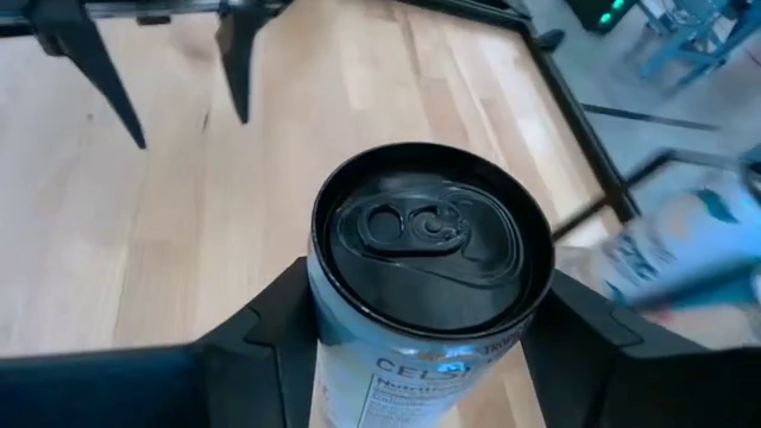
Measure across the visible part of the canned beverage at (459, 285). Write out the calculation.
True span ≈ 5.0 cm
Opposite edges: (310, 285), (548, 285)
Span in the image = 548 - 310 = 238 px
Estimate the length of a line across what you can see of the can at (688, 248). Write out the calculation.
True span ≈ 5.5 cm
Opposite edges: (668, 201), (704, 285)
Span in the image = sqrt((704 - 668)^2 + (285 - 201)^2) = 91 px
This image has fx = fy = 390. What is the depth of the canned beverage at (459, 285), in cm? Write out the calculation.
Distance from the camera = focal length * true span / span in the image = 390 * 5.0 / 238 = 8.2 cm
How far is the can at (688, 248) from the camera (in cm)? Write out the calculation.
Distance from the camera = focal length * true span / span in the image = 390 * 5.5 / 91 = 23.6 cm
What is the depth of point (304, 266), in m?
0.096
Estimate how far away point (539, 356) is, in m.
0.086
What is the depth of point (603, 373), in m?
0.065
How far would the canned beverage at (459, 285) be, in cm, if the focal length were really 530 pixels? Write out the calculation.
Distance from the camera = focal length * true span / span in the image = 530 * 5.0 / 238 = 11.1 cm
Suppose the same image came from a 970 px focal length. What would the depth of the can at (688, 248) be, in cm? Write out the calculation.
Distance from the camera = focal length * true span / span in the image = 970 * 5.5 / 91 = 58.6 cm
